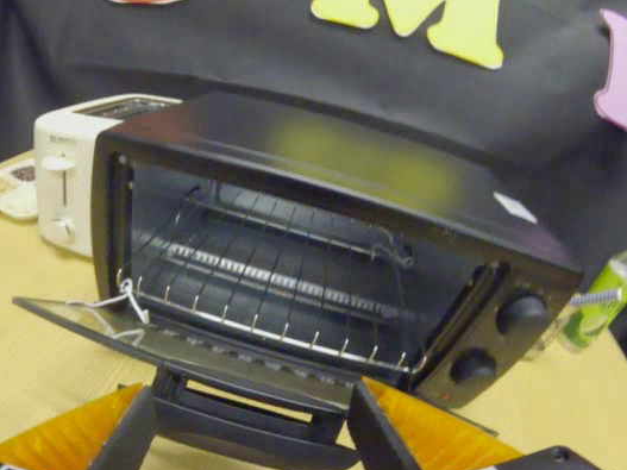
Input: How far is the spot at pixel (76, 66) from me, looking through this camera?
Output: roughly 0.55 metres
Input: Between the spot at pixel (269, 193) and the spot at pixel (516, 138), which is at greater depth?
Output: the spot at pixel (516, 138)
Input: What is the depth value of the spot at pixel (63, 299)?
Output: roughly 0.31 metres
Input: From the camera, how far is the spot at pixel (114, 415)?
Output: roughly 0.10 metres
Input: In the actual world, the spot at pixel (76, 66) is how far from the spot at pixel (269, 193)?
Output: roughly 0.63 metres
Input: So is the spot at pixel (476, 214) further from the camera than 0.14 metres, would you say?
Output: yep
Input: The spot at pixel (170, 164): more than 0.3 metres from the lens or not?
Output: nope
